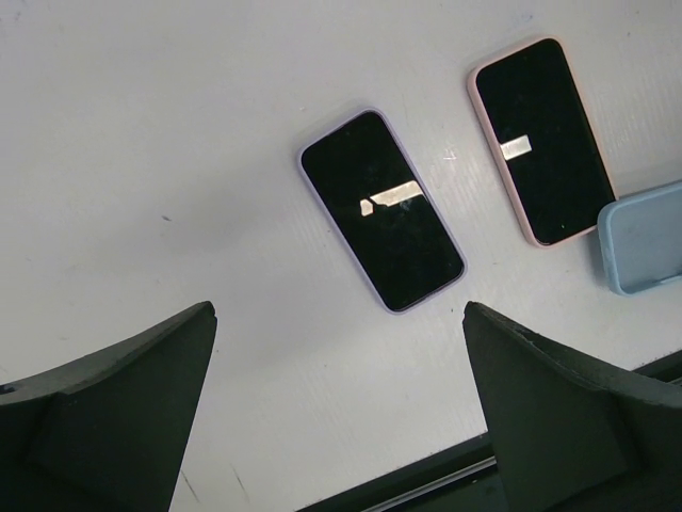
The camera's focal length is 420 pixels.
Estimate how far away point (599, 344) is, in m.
0.349
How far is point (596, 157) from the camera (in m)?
0.316
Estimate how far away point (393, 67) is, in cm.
31.1
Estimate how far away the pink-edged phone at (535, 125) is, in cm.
31.8
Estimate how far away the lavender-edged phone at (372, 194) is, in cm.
31.8
